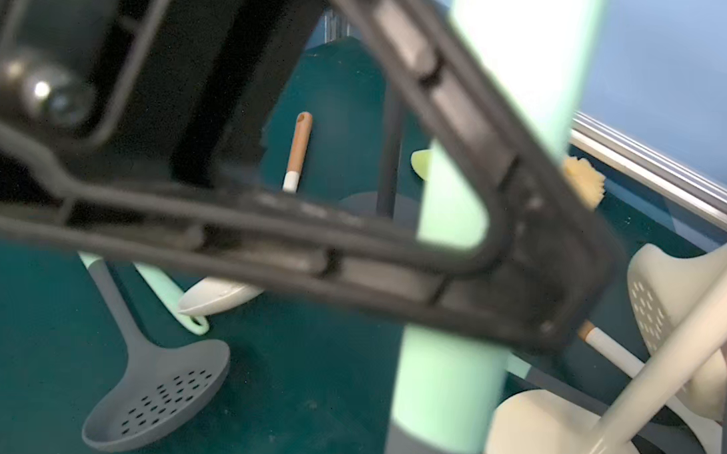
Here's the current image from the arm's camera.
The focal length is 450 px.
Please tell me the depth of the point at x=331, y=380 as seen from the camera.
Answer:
38.9 cm
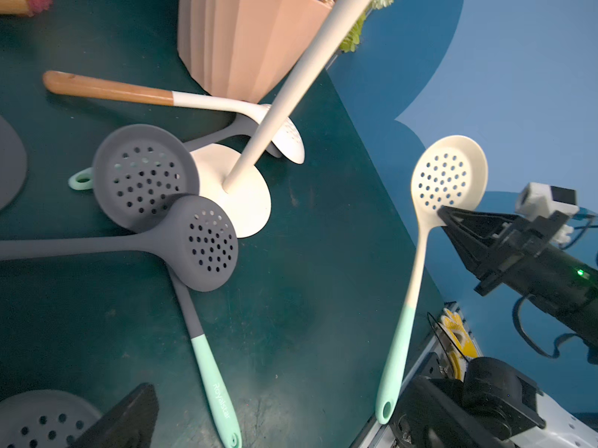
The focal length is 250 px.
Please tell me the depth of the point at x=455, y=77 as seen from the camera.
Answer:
57.4 cm
